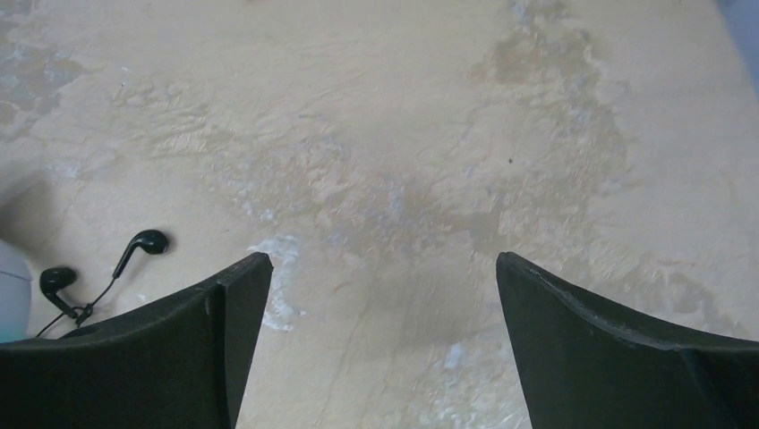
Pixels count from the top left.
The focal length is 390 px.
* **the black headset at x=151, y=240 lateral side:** left
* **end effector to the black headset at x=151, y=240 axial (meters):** 0.057
